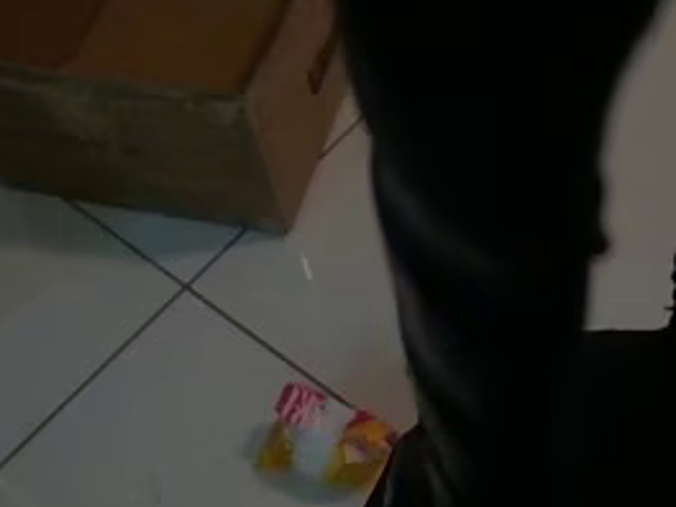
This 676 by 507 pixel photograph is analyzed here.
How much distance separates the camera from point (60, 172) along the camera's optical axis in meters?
0.94

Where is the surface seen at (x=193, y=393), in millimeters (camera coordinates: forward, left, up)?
(865, 115, -114)

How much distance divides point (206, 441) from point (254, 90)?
0.28m

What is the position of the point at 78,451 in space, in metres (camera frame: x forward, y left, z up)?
(0.855, 0.202, -0.157)

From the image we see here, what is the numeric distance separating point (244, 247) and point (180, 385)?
0.14 m

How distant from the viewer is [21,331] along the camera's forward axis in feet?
3.02

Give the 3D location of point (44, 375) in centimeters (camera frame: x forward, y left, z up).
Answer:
(89.5, 23.8, -10.1)

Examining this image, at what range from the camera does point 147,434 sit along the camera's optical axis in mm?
852

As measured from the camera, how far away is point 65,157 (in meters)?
0.92

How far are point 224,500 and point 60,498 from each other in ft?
0.42

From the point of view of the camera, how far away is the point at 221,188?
2.917ft

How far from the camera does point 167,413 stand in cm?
86.0

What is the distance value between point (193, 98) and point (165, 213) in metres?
0.19

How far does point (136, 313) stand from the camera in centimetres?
91.2

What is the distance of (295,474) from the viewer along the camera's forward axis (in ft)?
2.67

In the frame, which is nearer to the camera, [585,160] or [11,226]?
[585,160]

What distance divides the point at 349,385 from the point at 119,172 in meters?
0.27

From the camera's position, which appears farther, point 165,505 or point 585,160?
point 165,505

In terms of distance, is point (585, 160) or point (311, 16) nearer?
point (585, 160)

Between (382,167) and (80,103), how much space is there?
81.5 centimetres

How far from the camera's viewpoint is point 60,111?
85.9 cm
